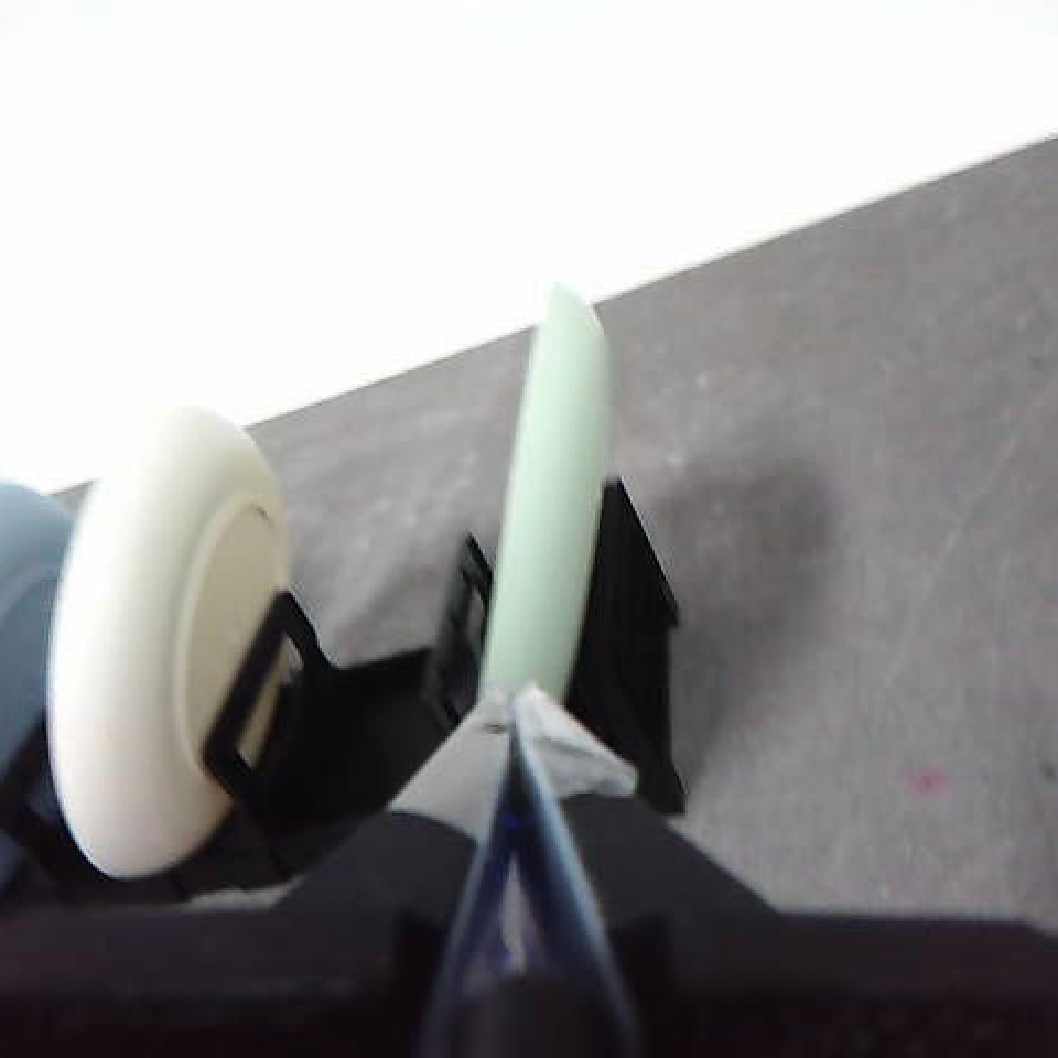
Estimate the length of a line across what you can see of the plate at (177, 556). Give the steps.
Real span ≈ 18.1 cm
Edge pixels: (99, 867), (216, 417)
Span in pixels = sqrt((216 - 99)^2 + (867 - 417)^2) = 465 px
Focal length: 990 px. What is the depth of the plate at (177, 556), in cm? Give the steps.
Distance from the camera = focal length * real span / span in pixels = 990 * 18.1 / 465 = 38.5 cm
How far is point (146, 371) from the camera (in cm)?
91.1
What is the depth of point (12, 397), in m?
0.94
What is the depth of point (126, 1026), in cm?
5.3
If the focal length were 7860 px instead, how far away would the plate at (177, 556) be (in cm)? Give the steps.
Distance from the camera = focal length * real span / span in pixels = 7860 * 18.1 / 465 = 305.9 cm
